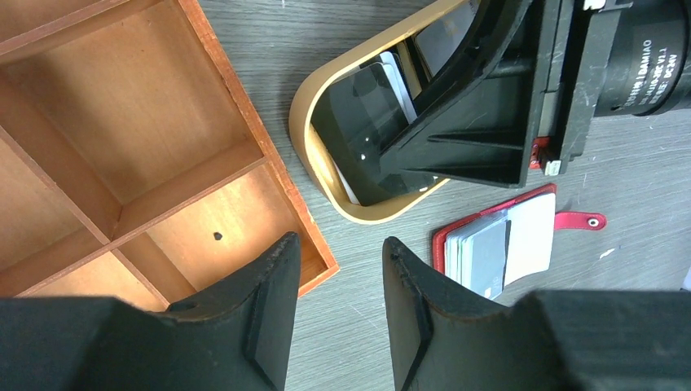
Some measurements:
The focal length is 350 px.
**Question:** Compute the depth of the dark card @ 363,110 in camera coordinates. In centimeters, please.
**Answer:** ~20.7 centimeters

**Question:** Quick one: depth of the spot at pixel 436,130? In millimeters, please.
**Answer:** ~186 millimeters

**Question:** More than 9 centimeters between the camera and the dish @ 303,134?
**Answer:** Yes

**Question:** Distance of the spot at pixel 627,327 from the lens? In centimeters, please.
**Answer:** ~3.2 centimeters

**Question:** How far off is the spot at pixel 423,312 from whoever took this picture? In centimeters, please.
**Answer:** ~7.2 centimeters

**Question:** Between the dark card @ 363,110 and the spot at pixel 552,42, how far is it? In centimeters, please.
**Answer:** ~9.9 centimeters

